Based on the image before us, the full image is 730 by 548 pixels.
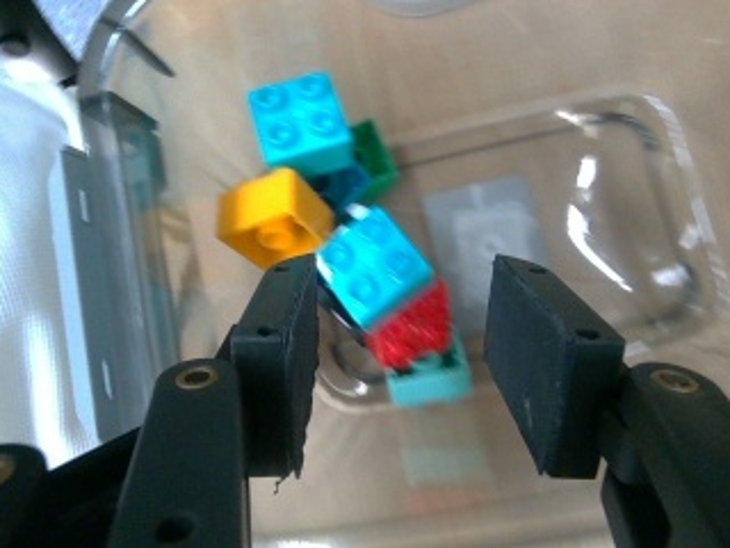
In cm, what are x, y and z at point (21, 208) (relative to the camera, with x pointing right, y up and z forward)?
(-18.1, 3.4, 25.6)

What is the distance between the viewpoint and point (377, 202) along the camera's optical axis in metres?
0.247

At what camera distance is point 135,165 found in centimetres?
14.4

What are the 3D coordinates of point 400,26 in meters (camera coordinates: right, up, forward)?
(0.019, 0.131, 0.261)

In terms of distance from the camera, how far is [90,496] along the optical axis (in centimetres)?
6.2

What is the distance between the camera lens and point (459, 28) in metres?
0.257

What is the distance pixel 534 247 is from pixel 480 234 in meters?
0.027

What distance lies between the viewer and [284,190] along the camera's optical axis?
0.171 meters

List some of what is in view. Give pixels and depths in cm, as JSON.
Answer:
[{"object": "tub", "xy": [603, 206], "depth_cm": 23.9}]

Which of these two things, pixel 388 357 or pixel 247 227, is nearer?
pixel 247 227

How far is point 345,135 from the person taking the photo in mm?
177

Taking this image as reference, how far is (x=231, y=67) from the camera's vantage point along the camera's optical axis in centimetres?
27.0

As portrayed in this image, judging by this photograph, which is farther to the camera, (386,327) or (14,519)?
(386,327)

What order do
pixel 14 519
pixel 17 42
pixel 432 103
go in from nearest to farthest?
1. pixel 14 519
2. pixel 432 103
3. pixel 17 42

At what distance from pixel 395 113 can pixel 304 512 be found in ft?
0.667

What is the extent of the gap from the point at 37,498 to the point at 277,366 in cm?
3.3

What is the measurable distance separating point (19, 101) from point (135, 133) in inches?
9.17

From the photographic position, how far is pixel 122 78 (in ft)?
0.453
